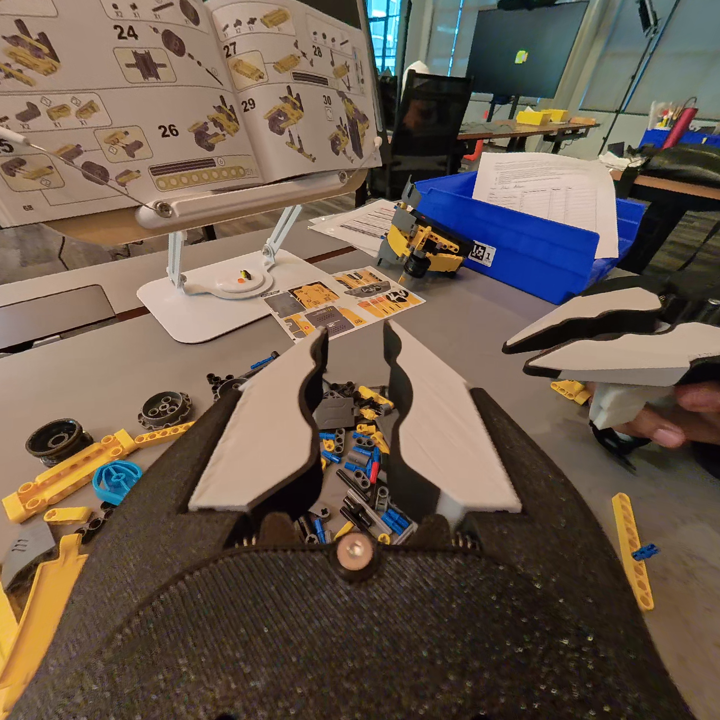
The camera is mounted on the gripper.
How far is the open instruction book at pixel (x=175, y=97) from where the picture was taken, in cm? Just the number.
22.4
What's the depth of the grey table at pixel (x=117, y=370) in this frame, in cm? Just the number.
29.4
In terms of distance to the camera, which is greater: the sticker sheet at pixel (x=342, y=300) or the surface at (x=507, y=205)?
surface at (x=507, y=205)
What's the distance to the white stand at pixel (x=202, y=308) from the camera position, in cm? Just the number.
37.3
